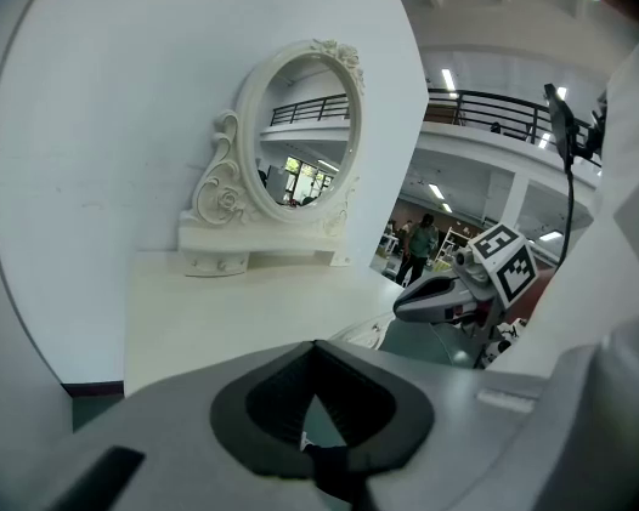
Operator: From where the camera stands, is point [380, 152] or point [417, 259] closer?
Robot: point [380, 152]
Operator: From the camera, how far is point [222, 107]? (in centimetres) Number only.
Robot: 39
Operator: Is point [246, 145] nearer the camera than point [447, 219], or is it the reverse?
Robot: point [246, 145]
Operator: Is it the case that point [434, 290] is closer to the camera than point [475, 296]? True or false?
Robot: False
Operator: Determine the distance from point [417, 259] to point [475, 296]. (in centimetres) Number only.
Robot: 357
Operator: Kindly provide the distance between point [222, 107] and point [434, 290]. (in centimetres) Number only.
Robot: 67
